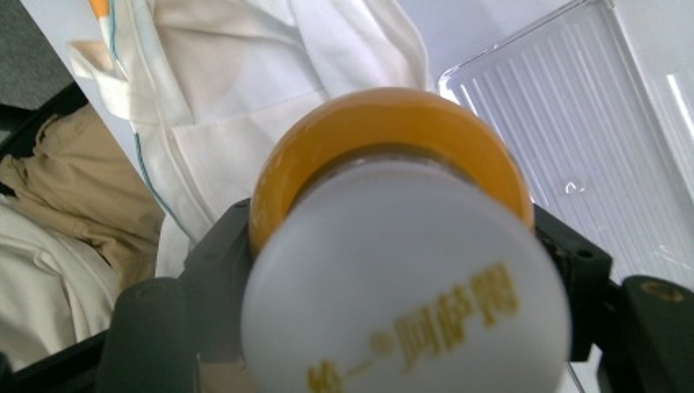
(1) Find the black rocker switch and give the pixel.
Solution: I don't see any black rocker switch in this image.
